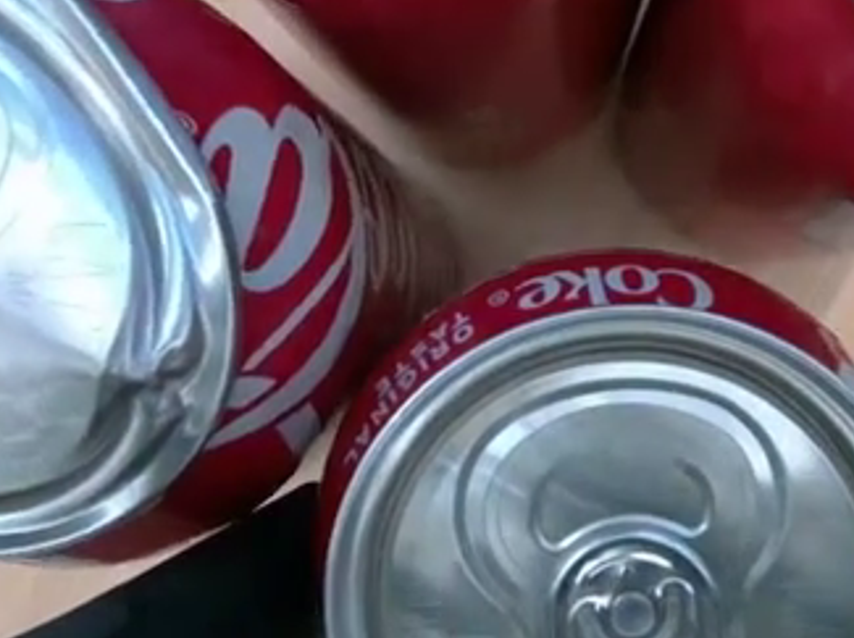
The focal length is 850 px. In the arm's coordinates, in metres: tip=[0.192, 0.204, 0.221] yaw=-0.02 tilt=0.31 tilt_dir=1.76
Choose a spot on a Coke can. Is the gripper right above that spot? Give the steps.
Coke can: pixel (624, 576)
Spot straight below the gripper: (590, 516)
Offset right in the picture ≈ 0.002 m
Offset up in the picture ≈ 0.002 m
Picture right, in the arm's axes = (cos(yaw), sin(yaw)) = (cos(-0.02), sin(-0.02)) = (1.000, -0.020)
Picture up, in the arm's axes = (-sin(yaw), cos(yaw)) = (0.020, 1.000)
Move = offset right * picture right + offset up * picture up = 0.002 * (1.000, -0.020) + 0.002 * (0.020, 1.000) = (0.002, 0.002) m
New position = tip + move = (0.192, 0.204) + (0.002, 0.002) = (0.194, 0.206) m
Distance to move = sqrt(0.002^2 + 0.002^2) = 0.003 m
Lined up (within 0.02 m)? 0.003 < 0.02, so yes
